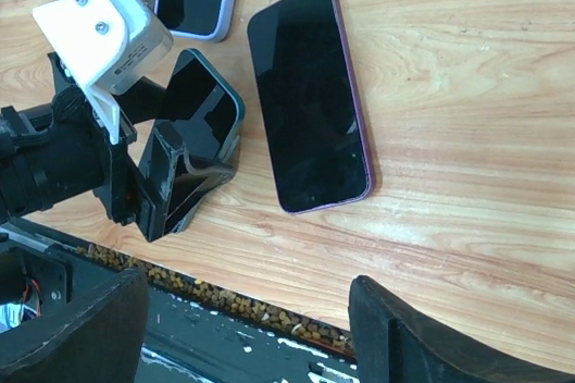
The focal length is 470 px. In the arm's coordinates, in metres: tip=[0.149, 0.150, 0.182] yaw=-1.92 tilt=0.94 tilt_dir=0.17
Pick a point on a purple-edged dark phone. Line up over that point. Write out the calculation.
Purple-edged dark phone: pixel (297, 35)
Spot straight below the gripper: (413, 226)
Error right in the image ≈ -0.078 m
Error up in the image ≈ 0.126 m
Image right, in the arm's axes = (cos(yaw), sin(yaw)) = (cos(-1.92), sin(-1.92)) = (-0.342, -0.940)
Image up, in the arm's axes = (-sin(yaw), cos(yaw)) = (0.940, -0.342)
Move = error right × image right + error up × image up = -0.078 × (-0.342, -0.940) + 0.126 × (0.940, -0.342) = (0.145, 0.030) m
Goal = tip + move = (0.149, 0.150) + (0.145, 0.030) = (0.294, 0.180) m
Distance to move = √(0.145² + 0.030²) = 0.148 m
Lined up already (within 0.02 m)? 0.148 ≥ 0.02, so no
